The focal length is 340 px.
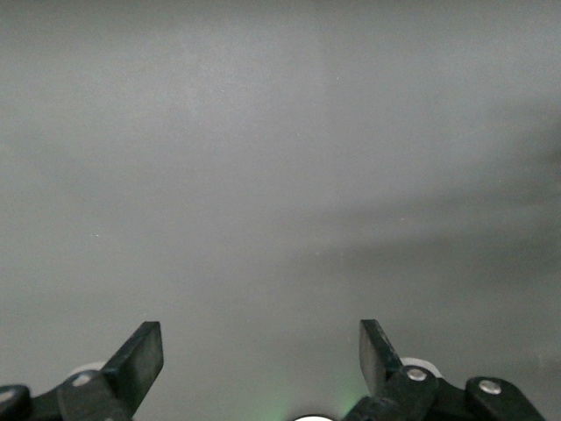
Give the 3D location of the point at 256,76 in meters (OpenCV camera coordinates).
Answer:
(-0.042, -0.217, 0.534)

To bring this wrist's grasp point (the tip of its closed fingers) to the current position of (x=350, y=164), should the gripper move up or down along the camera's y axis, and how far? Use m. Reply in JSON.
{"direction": "up", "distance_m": 0.145}

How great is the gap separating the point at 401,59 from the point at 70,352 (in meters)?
0.794

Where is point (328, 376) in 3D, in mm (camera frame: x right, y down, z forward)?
(88, 316, 657)

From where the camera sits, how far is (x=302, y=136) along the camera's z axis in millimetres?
554

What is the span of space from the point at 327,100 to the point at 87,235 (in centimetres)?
47.6

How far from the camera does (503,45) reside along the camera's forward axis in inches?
20.37

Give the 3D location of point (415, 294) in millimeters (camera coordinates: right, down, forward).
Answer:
(241, 145, 615)

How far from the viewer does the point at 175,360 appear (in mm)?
655

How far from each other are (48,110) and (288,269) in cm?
48.0

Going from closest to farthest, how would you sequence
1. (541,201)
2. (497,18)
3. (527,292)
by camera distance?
(497,18), (541,201), (527,292)

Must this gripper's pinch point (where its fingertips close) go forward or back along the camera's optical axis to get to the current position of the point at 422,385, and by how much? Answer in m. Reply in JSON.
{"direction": "back", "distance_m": 0.064}

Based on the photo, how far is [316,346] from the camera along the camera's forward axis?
64.2 cm

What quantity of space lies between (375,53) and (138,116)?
390 mm

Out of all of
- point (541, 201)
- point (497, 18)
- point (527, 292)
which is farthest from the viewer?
point (527, 292)

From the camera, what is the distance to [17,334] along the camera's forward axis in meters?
0.646

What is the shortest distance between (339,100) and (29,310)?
680mm

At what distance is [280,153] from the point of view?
56.1 cm

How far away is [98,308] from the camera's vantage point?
0.631 meters

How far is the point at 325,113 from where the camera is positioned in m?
0.546

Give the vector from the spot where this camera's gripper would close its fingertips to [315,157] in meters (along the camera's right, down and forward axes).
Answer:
(0.063, -0.156, 0.398)

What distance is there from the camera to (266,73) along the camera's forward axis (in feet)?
1.749

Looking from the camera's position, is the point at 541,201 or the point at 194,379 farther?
the point at 194,379

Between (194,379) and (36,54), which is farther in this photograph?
(194,379)

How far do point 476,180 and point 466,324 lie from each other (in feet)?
0.887

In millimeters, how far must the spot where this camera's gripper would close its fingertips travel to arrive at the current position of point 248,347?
521
